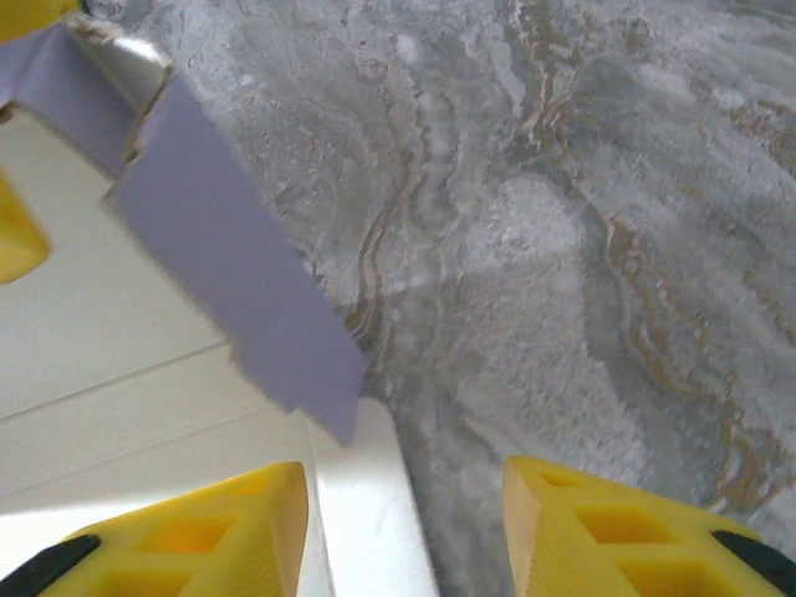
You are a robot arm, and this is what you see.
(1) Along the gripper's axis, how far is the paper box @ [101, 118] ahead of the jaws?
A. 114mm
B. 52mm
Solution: B
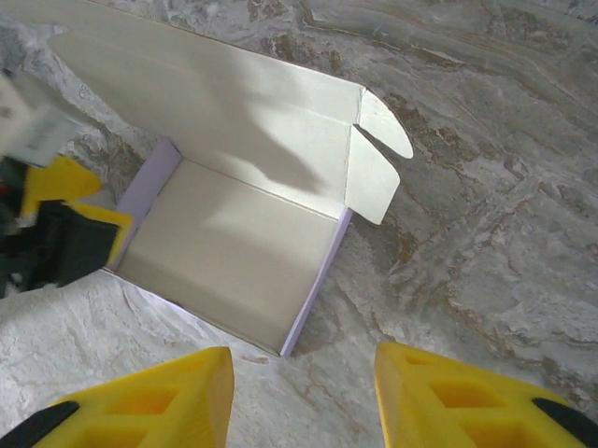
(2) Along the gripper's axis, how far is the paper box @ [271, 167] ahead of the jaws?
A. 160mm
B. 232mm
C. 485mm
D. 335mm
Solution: B
